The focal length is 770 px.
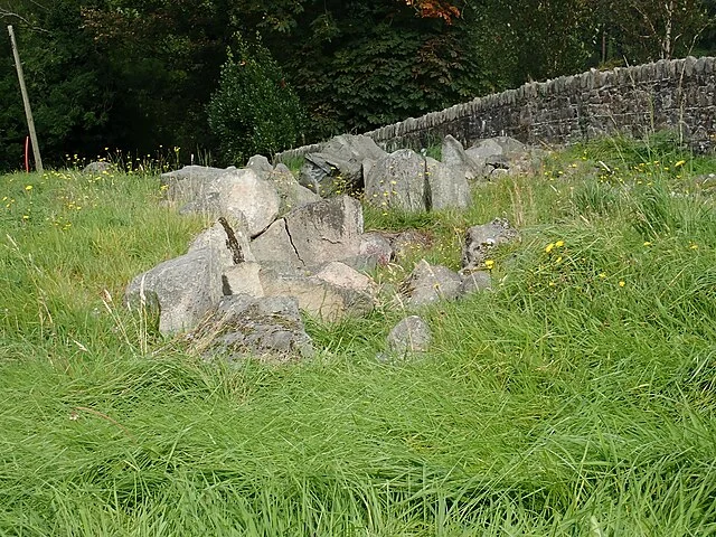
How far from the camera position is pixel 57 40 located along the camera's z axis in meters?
24.6

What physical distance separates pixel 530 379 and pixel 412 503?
40.6 inches

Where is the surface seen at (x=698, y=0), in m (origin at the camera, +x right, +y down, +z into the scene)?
(6.48, -5.10, 14.58)

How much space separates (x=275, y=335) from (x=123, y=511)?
4.91 feet

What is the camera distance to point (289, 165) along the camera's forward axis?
12320 millimetres

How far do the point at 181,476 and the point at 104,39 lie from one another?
65.6ft

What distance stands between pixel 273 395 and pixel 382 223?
4.33m

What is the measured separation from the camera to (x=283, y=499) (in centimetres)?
276

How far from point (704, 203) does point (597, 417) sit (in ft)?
7.39

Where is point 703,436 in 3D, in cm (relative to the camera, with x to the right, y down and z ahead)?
(126, 62, 281)

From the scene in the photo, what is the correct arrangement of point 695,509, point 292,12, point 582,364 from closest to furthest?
1. point 695,509
2. point 582,364
3. point 292,12

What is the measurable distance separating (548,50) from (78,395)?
570 inches

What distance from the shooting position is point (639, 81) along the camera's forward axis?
32.4 ft

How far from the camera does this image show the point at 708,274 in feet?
12.7

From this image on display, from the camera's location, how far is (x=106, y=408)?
11.3 ft

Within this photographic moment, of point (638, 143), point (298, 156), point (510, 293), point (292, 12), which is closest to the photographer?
point (510, 293)

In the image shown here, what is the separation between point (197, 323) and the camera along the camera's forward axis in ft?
14.9

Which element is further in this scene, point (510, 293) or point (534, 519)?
point (510, 293)

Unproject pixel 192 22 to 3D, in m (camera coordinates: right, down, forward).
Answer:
(-4.50, -6.70, 20.91)

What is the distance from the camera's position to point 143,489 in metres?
2.88

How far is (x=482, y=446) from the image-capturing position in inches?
117

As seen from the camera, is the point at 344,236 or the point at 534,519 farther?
the point at 344,236

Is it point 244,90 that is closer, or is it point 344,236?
point 344,236
